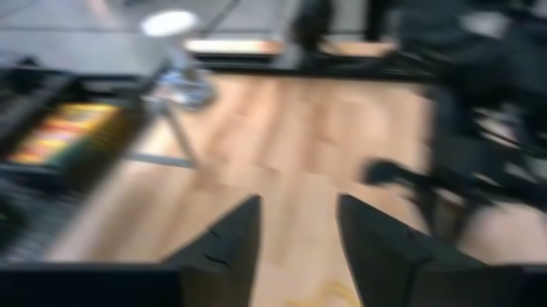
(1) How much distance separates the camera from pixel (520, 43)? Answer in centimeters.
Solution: Close to 22.9 centimeters.
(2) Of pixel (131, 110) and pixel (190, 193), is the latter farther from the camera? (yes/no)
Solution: yes
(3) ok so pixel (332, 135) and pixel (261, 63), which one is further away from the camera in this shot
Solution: Pixel (261, 63) is farther.
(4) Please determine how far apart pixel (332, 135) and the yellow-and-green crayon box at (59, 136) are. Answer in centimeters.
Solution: The distance is about 39.3 centimeters.
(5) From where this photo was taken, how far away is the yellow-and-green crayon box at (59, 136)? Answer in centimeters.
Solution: About 29.6 centimeters from the camera.
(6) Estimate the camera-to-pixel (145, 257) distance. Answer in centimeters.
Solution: Somewhere near 37.4 centimeters.
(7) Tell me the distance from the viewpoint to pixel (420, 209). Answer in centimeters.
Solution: Looks like 28.6 centimeters.
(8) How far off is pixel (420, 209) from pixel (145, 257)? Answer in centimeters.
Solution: The distance is about 34.9 centimeters.
